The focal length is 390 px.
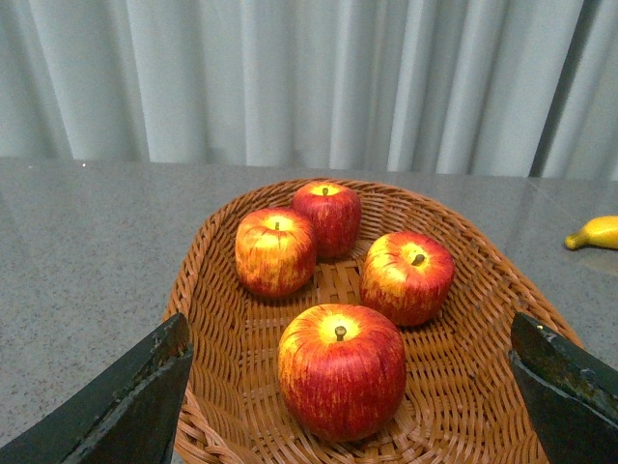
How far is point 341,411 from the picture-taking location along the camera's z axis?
19.1 centimetres

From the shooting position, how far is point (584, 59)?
56.3 cm

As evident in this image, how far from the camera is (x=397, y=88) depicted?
608 millimetres

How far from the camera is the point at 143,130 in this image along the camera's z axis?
2.189 ft

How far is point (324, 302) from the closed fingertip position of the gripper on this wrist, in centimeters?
22.9

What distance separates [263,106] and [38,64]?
1.235 ft

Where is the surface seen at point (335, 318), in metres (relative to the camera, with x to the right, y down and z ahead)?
(0.015, 0.046, 0.219)

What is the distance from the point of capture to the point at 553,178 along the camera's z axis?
0.647m

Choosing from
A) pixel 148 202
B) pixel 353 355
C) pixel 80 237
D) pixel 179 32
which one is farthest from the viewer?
pixel 179 32

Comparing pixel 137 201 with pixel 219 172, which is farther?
pixel 219 172

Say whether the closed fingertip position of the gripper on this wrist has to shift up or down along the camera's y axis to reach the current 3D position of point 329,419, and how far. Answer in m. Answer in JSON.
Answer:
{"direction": "down", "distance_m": 0.070}

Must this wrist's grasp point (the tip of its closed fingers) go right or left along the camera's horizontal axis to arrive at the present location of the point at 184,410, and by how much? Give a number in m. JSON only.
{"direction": "left", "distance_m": 0.066}

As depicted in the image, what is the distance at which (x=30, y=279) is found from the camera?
367 mm

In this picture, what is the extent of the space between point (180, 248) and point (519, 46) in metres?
0.565

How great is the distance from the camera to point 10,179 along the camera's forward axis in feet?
1.929

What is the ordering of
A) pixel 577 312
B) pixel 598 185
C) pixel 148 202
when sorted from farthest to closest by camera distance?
pixel 598 185
pixel 148 202
pixel 577 312

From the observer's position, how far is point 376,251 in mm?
291

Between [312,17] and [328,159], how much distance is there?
0.725 ft

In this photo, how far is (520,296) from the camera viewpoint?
256 mm

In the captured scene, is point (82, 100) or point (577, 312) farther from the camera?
point (82, 100)

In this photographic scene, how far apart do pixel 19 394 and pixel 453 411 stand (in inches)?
11.17

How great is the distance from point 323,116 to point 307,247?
0.403 m

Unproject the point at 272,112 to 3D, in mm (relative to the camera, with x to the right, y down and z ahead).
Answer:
(-58, -201, 618)

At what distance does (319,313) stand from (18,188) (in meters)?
0.553

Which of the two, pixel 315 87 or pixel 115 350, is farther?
pixel 315 87

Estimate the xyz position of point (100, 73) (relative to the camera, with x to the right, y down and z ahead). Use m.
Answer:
(-0.337, -0.265, 0.618)

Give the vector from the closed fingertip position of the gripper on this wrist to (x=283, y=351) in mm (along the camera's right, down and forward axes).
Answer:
(-23, 41, 109)
